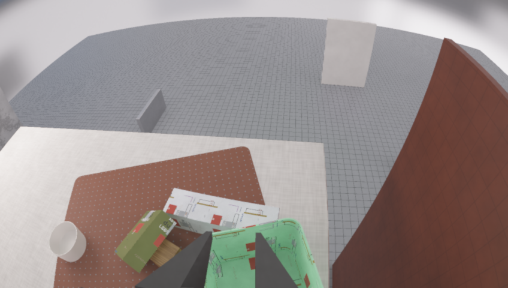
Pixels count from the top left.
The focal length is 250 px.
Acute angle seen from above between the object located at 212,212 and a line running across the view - 13 degrees
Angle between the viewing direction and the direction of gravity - 45 degrees
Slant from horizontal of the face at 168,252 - 0 degrees
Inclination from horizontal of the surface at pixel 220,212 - 0 degrees
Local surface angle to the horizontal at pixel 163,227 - 48 degrees
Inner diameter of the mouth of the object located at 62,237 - 7.4 cm
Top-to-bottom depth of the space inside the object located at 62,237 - 3.1 cm
